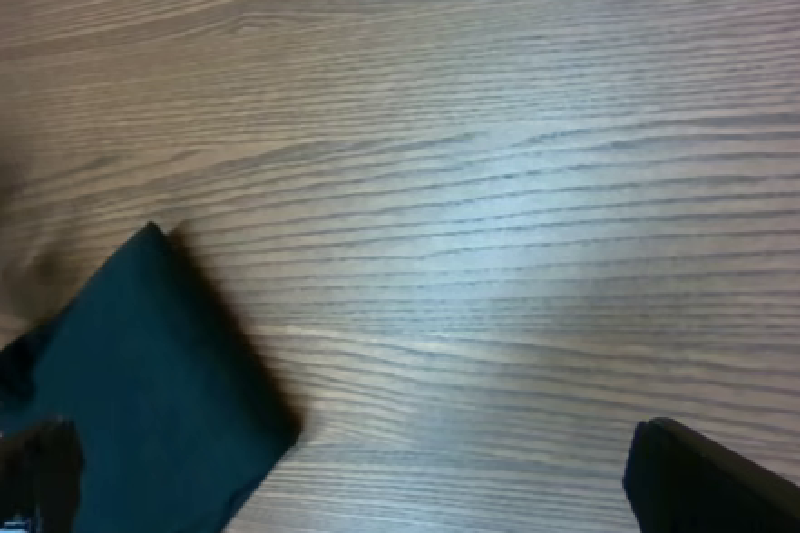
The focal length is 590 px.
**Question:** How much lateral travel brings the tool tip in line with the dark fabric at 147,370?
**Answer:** Roughly 135 millimeters left for the dark fabric at 147,370.

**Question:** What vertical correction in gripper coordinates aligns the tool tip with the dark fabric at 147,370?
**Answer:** The gripper's vertical error to the dark fabric at 147,370, expressed in its own frame, is 168 millimeters down.

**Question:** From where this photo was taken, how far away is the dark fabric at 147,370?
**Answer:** 379 millimeters.

